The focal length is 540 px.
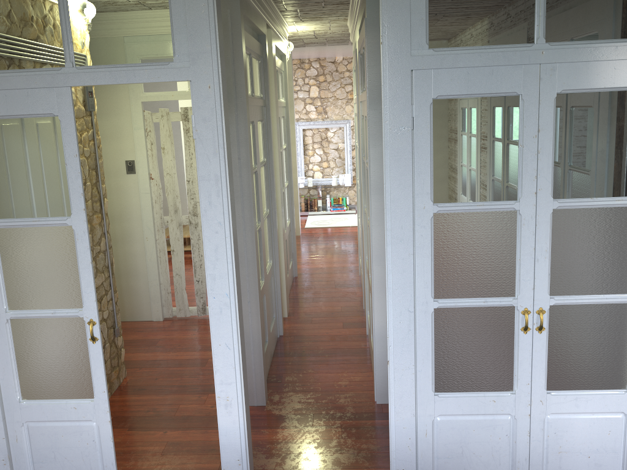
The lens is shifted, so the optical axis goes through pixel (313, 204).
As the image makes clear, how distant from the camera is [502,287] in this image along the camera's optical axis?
2384 millimetres

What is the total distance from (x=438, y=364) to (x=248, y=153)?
178cm

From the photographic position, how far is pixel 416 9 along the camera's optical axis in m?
2.18

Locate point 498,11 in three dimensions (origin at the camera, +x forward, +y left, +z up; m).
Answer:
(2.18, -0.75, 0.78)

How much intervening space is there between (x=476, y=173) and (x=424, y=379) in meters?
0.96

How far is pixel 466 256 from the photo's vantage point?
93.2 inches

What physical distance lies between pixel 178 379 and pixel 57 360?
6.00ft

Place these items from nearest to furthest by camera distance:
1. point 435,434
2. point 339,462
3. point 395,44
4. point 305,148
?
point 395,44 < point 435,434 < point 339,462 < point 305,148

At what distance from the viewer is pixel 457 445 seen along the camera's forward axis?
2.52 meters

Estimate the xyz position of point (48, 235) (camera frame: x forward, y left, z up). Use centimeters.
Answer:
(244, 119, -14)

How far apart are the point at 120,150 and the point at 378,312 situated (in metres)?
3.03

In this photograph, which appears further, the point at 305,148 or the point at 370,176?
the point at 305,148

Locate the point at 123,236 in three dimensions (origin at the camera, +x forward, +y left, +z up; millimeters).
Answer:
(5359, 1879, -315)

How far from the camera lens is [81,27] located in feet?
7.44

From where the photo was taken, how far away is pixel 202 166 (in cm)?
232

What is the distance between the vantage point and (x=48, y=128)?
235 centimetres

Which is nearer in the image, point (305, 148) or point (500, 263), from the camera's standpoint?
point (500, 263)

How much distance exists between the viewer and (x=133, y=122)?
5.14 m

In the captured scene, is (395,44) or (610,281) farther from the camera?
(610,281)

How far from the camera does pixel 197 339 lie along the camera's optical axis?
16.3 feet

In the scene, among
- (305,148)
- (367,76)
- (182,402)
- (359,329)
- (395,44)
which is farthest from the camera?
(305,148)

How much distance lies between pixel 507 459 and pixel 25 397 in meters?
2.29

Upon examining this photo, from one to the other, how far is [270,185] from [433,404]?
265 cm
